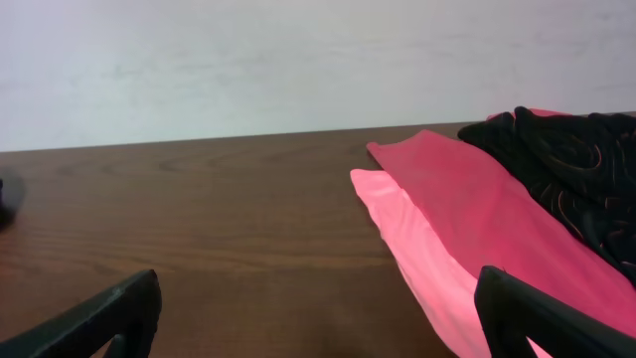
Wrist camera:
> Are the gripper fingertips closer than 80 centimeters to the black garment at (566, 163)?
Yes.
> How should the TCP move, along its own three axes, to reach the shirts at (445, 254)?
12.6 centimeters right, 12.7 centimeters down, 18.4 centimeters forward.
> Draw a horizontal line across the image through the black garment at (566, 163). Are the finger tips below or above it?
Below.
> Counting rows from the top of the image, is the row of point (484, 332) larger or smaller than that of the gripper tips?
Larger.
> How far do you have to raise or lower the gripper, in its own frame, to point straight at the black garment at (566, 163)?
7.8 centimeters down.
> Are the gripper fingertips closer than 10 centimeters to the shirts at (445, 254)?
No.
